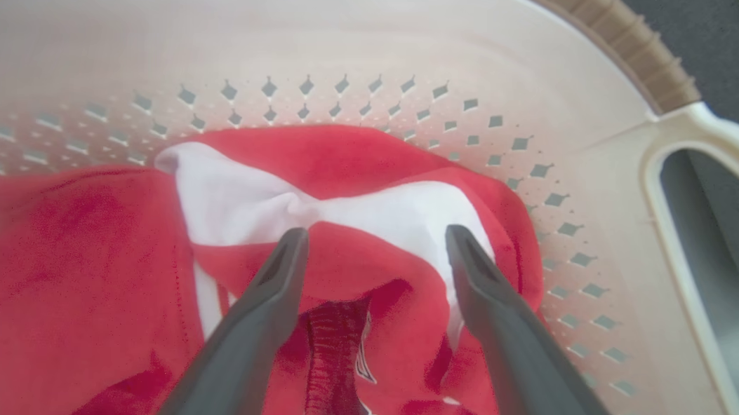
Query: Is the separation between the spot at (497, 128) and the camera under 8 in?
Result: yes
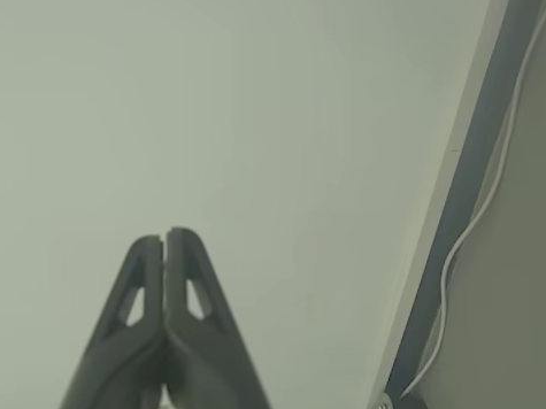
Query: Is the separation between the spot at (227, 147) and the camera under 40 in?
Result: yes
